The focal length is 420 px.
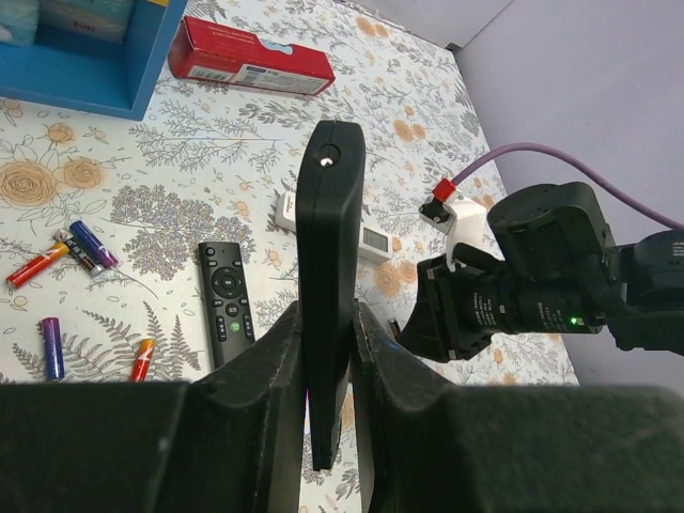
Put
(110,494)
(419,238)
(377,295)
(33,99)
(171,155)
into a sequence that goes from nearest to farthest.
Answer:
1. (110,494)
2. (33,99)
3. (171,155)
4. (377,295)
5. (419,238)

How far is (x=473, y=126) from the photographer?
2.606 ft

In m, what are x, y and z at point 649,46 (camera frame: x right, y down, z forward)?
(0.487, -0.330, 0.640)

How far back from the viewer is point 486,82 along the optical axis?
2.807ft

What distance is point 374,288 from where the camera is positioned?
19.37 inches

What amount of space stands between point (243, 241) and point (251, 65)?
0.193m

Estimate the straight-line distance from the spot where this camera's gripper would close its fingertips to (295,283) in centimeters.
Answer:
28.2

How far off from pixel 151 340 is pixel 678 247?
38.7cm

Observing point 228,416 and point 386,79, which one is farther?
point 386,79

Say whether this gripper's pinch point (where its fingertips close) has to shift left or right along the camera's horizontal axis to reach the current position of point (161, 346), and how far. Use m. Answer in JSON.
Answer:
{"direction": "left", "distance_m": 0.136}

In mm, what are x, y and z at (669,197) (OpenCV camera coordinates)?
(508, -96, 626)

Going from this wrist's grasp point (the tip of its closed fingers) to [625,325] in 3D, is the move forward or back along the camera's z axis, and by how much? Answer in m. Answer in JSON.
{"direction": "forward", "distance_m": 0.134}

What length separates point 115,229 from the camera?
34.4cm

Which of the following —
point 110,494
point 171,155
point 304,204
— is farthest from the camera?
point 171,155

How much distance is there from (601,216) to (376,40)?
0.541m

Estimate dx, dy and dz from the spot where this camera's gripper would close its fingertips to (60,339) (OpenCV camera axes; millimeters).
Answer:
(-188, 37, 138)

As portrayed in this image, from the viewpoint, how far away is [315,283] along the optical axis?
0.090 metres

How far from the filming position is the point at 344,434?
400 mm

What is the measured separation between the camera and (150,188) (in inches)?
14.73

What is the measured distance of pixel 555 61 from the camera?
74.8cm

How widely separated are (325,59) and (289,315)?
1.566 feet

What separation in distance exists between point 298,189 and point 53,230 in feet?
1.027

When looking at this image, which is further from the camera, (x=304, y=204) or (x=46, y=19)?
(x=46, y=19)

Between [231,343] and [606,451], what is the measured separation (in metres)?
0.344

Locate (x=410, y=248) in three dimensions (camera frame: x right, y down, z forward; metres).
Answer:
(0.102, -0.016, 0.555)

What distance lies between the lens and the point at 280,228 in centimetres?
44.3

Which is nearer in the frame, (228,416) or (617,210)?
(228,416)
